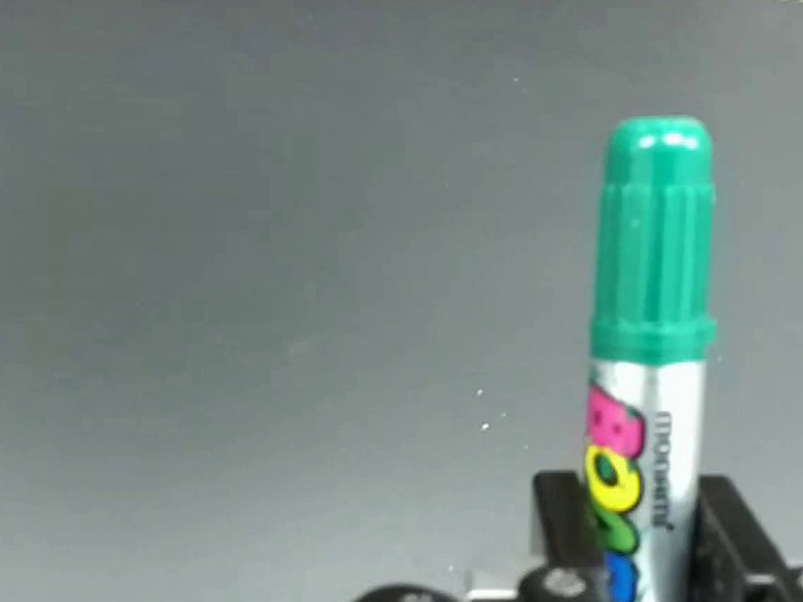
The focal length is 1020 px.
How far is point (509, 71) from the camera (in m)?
0.405
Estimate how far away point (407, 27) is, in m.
0.401
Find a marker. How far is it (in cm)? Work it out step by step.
Pixel: (651, 284)
Edge pixels: (587, 405), (701, 410)
Apparent span = sqrt((701 - 587)^2 + (410 - 405)^2) = 114 px
Actual span: about 1.7 cm
Distance = focal length * actual span / apparent span = 1020 * 1.7 / 114 = 15.2 cm
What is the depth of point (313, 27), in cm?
39.0
